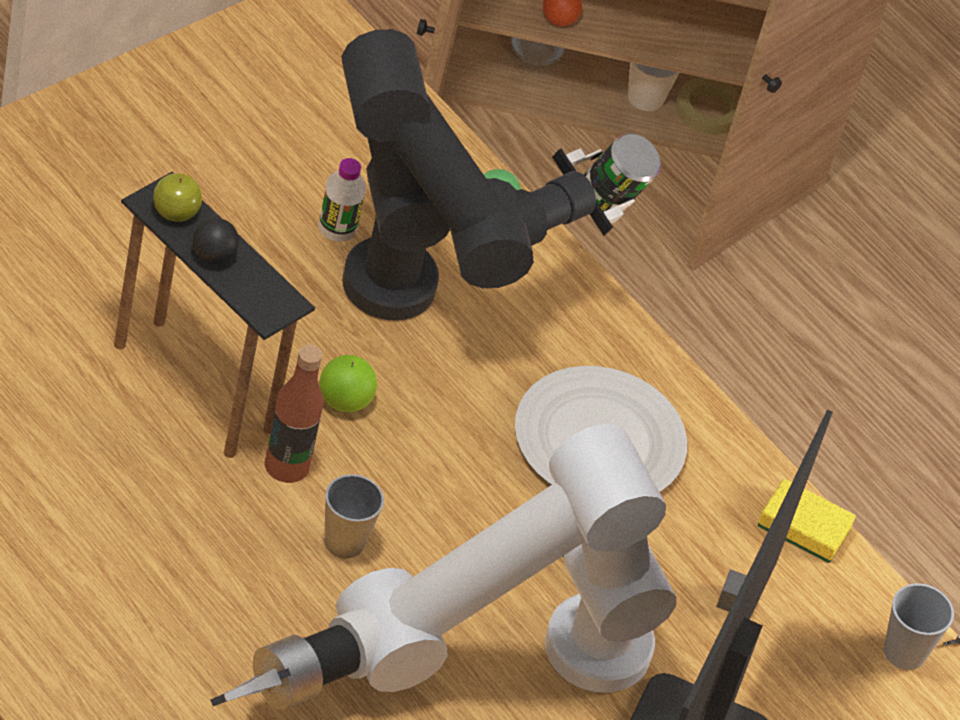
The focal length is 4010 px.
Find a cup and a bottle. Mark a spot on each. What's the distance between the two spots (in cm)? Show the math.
Cup: at (916, 625), depth: about 525.2 cm
Bottle: at (296, 420), depth: about 516.2 cm
Difference across the image: about 85.2 cm
Depth difference = 525.2 - 516.2 = 9.0 cm
Total distance = sqrt(difference across the image^2 + depth difference^2) = sqrt(85.2^2 + 9.0^2) = 85.7 cm
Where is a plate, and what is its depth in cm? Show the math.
Position in the image: (595, 404)
Edge pixels: (515, 421), (685, 432)
Size in the image = sqrt((685 - 515)^2 + (432 - 421)^2) = 170 px
Actual size: about 23.2 cm
Depth = focal length * actual size / size in the image = 4010 * 23.2 / 170 = 547.2 cm
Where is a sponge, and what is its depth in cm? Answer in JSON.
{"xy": [811, 523], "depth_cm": 532.3}
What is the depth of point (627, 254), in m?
6.691
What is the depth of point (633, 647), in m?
5.139
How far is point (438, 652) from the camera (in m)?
5.009
